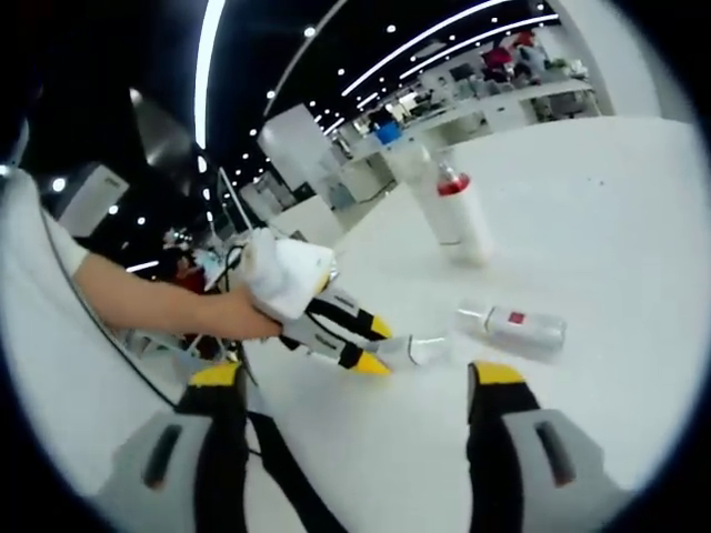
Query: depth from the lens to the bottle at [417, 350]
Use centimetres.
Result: 25.6 centimetres
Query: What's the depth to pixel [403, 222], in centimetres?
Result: 58.6 centimetres
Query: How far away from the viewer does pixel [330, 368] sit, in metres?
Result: 0.324 metres
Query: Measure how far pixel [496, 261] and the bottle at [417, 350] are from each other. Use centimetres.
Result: 17.4 centimetres
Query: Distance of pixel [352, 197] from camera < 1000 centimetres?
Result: Yes
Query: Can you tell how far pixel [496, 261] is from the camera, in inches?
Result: 11.7 inches
